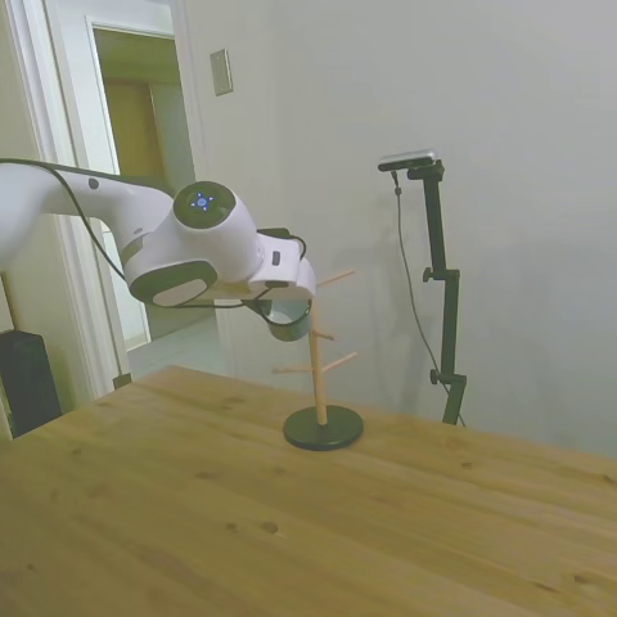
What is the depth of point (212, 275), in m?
0.625
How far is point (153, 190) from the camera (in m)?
0.648
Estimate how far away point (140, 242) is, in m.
0.607
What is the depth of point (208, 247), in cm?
58.5
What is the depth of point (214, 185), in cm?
58.2
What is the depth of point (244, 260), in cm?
63.6
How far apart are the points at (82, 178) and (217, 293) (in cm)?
27.3
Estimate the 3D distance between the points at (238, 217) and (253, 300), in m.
0.249
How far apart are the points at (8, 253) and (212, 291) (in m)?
0.346
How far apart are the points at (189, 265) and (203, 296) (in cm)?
20.3
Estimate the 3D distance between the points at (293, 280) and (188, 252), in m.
0.163
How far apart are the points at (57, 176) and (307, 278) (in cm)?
35.2
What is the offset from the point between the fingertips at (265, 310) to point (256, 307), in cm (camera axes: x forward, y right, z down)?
-4.0, -1.7, -0.4
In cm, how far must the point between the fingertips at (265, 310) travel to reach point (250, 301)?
7.2
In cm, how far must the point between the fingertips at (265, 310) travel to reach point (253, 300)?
7.6
